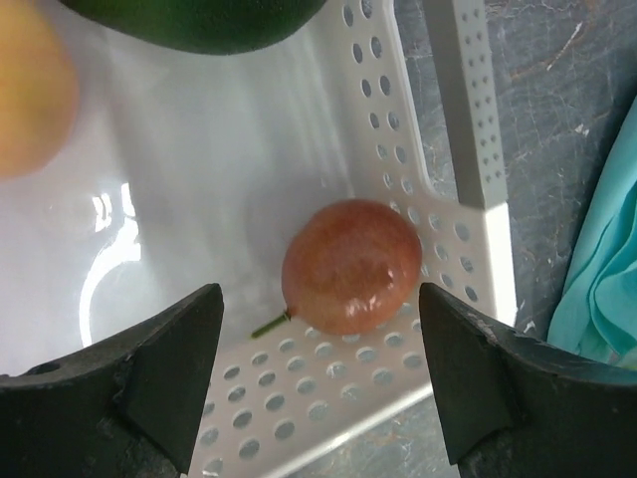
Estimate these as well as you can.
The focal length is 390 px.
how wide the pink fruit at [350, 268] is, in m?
0.056

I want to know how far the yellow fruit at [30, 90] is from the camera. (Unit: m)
0.105

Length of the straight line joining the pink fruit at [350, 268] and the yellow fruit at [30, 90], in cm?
11.8

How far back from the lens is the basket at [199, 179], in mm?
177

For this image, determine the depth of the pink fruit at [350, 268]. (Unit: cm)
15.7

